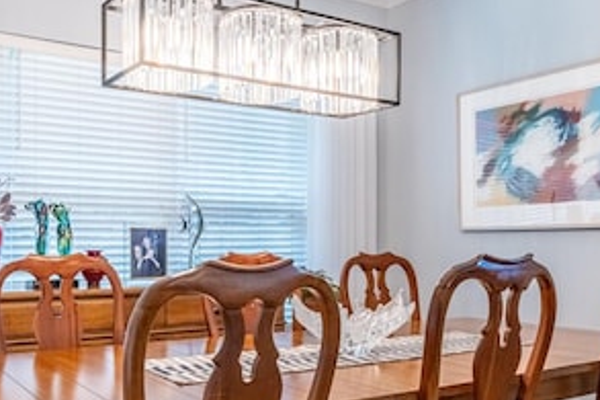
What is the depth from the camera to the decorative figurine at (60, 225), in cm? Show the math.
Opposite edges: (57, 202), (65, 255)
Actual size parallel to the image plane ≈ 25.0 cm
Size in pixels = √((65 − 57)² + (255 − 202)²) = 54 px
Focal length ≈ 690 px
Depth = focal length × actual size / size in pixels = 690 × 25.0 / 54 = 319.4 cm
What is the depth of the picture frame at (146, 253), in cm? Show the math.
Opposite edges: (148, 227), (148, 278)
Actual size parallel to the image plane ≈ 27.1 cm
Size in pixels = 278 − 227 = 51 px
Depth = focal length × actual size / size in pixels = 690 × 27.1 / 51 = 366.6 cm
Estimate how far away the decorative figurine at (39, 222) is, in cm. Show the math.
Opposite edges: (36, 199), (46, 254)
Actual size parallel to the image plane ≈ 26.4 cm
Size in pixels = √((46 − 36)² + (254 − 199)²) = 56 px
Depth = focal length × actual size / size in pixels = 690 × 26.4 / 56 = 325.3 cm
